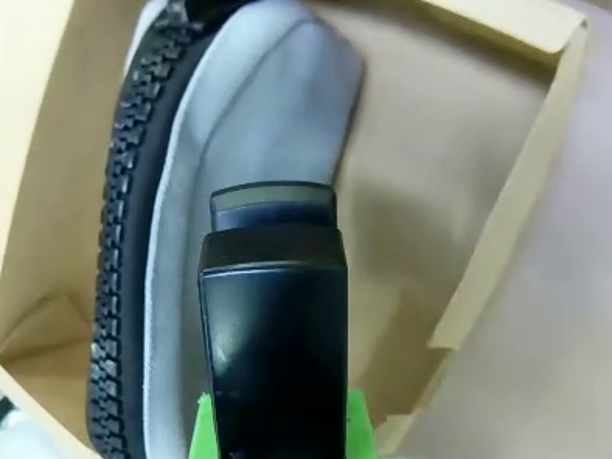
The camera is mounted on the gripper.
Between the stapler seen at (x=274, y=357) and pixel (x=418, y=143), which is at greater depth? pixel (x=418, y=143)
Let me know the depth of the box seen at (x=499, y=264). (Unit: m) 0.169
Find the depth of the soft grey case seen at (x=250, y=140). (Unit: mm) 203
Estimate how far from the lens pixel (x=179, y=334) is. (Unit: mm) 194
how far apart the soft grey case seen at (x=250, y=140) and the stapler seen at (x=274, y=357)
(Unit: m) 0.115
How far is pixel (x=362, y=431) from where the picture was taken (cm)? 12.4
